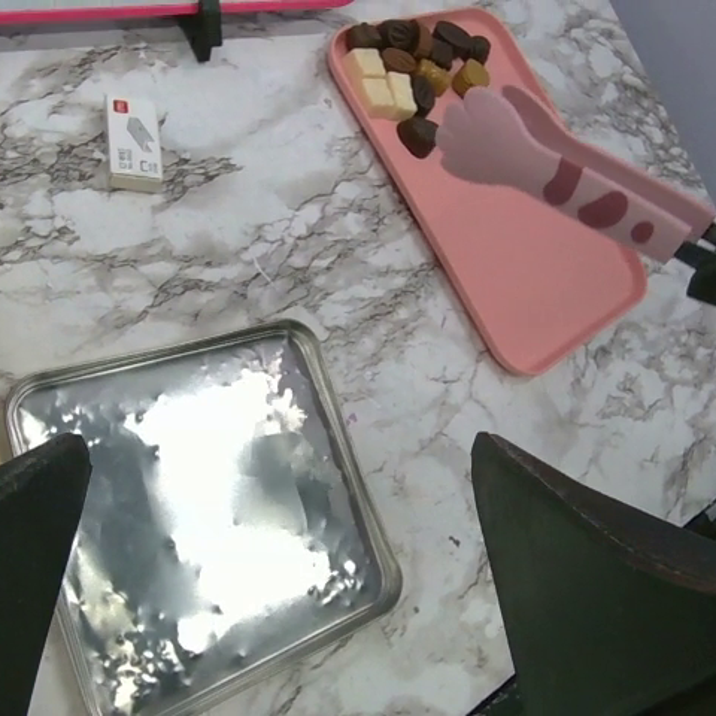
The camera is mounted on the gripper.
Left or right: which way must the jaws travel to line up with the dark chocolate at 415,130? right
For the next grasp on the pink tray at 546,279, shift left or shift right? right
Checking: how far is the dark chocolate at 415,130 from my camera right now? 49.8 cm
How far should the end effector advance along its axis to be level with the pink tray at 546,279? 31.8 cm
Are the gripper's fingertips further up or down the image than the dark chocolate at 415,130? down
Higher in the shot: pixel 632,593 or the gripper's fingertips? the gripper's fingertips
